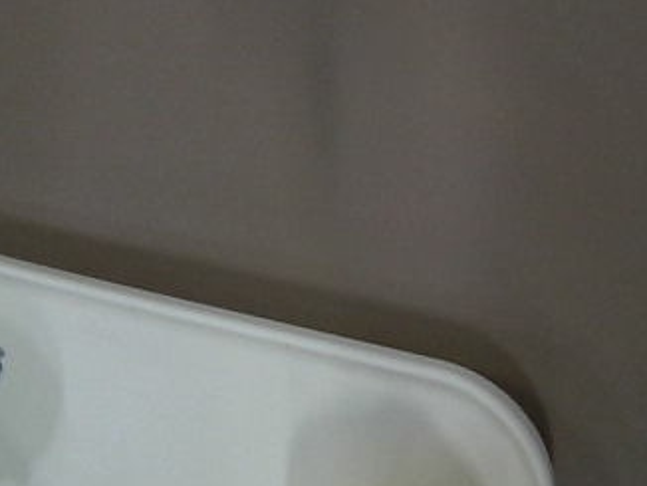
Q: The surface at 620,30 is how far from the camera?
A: That's 20.3 cm.
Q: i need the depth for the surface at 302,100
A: 24.7 cm from the camera.
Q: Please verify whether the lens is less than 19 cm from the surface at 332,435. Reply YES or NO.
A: NO.
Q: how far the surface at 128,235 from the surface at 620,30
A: Roughly 15.9 cm in a straight line.
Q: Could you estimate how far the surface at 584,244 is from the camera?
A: I'd say 22.1 cm.
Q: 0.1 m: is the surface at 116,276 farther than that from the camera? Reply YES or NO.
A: YES.
